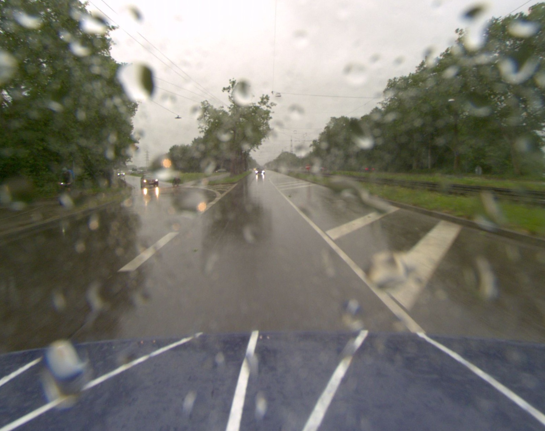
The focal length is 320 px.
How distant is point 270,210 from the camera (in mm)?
12161

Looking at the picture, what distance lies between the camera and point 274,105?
39.3 metres

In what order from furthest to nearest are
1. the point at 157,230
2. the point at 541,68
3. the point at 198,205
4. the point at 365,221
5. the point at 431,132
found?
the point at 431,132, the point at 541,68, the point at 198,205, the point at 365,221, the point at 157,230

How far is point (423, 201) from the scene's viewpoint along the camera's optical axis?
37.5 feet

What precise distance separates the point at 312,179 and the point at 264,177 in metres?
42.6

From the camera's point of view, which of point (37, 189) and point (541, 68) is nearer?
point (37, 189)

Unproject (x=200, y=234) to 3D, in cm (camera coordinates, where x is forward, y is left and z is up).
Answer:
(835, 189, -46)

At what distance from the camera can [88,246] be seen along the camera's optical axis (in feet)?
24.1

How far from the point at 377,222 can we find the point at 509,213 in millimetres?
2974

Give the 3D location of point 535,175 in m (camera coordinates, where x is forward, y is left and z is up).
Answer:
(37.19, -29.01, 4.57)

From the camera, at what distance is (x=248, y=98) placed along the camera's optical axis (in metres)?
35.5

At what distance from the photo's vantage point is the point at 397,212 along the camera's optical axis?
434 inches

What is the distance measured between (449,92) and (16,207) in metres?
47.0

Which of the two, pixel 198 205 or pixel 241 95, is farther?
pixel 241 95

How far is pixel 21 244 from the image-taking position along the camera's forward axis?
25.2ft

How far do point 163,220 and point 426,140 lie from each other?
55948mm

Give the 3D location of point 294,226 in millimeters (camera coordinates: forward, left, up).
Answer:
(9014, -562, -274)

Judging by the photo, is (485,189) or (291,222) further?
(485,189)

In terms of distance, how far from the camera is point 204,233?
838cm

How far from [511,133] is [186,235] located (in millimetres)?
49826

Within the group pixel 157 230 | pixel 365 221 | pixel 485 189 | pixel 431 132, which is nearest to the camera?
pixel 157 230

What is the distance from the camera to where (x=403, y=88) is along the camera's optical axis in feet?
182

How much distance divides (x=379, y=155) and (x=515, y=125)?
37.1 meters
